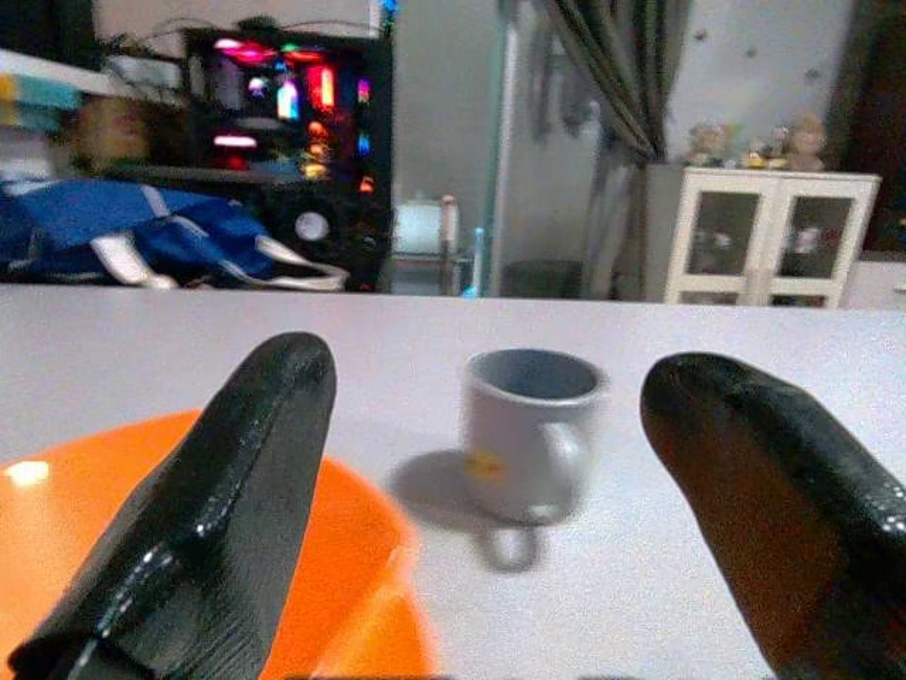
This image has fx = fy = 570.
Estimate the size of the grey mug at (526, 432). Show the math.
Physical size ≈ 10.7 cm
Opposite edges: (513, 521), (539, 349)
Size in pixels = sqrt((539 - 513)^2 + (521 - 349)^2) = 174 px
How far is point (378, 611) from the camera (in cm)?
17.2
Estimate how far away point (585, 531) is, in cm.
31.6
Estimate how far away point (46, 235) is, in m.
0.756
